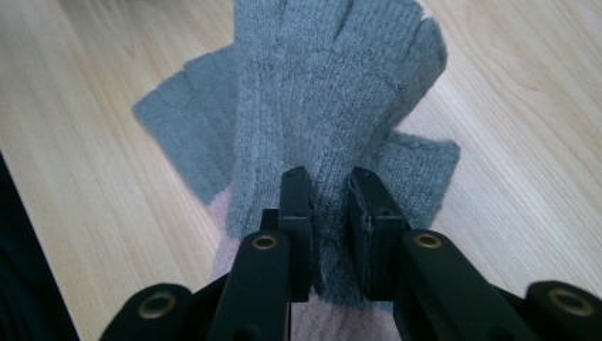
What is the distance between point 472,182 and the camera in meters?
0.203

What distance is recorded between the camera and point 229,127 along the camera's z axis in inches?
8.60

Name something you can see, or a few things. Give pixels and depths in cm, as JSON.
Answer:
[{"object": "glove", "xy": [334, 85], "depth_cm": 9.0}]

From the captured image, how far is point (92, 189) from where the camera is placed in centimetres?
22.5

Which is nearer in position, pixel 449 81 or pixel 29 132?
pixel 449 81

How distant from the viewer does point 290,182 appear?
0.292 ft

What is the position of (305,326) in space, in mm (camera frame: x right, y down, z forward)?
(2, 49, 96)

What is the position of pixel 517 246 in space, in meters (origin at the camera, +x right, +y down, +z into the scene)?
(0.137, 0.048, 0.194)

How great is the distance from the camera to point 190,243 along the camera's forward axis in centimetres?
21.1

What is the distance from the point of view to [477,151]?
0.206m

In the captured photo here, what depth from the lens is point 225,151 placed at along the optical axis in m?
0.215

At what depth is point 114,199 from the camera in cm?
22.2

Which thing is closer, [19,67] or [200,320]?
[200,320]

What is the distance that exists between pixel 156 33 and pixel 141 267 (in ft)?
0.583

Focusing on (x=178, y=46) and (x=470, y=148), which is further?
(x=178, y=46)

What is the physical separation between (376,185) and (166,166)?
0.180 meters

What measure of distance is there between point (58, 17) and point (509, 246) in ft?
1.240

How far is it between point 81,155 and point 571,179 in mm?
342
